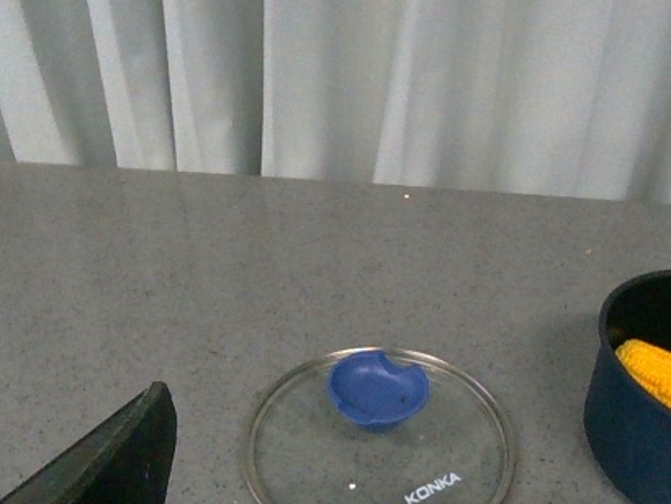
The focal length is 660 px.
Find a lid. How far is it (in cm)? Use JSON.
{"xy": [380, 452], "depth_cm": 40.7}
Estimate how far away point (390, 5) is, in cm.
64.7
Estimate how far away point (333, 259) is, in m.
0.605
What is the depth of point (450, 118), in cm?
70.8
